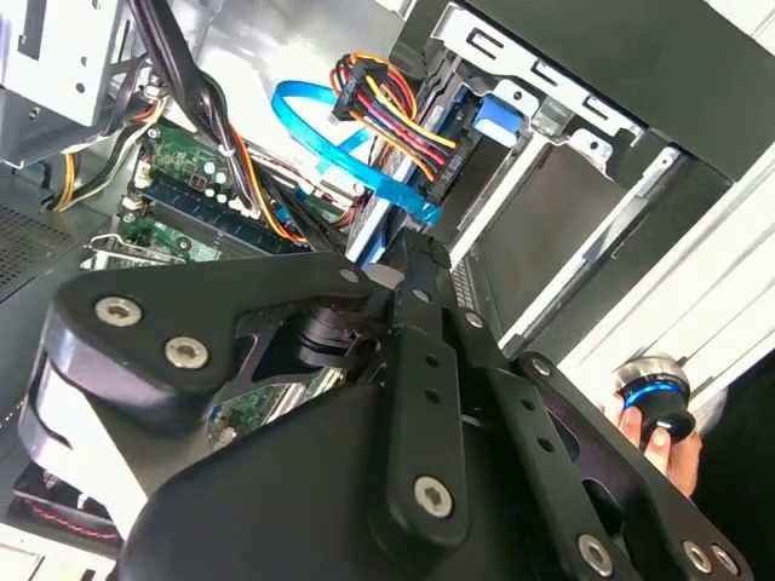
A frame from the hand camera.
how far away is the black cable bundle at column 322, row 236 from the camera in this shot 29.8 cm.
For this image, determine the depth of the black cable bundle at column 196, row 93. 23.9 cm.
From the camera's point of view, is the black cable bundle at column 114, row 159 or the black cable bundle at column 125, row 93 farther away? The black cable bundle at column 114, row 159.
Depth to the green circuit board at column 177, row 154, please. 33.6 cm.
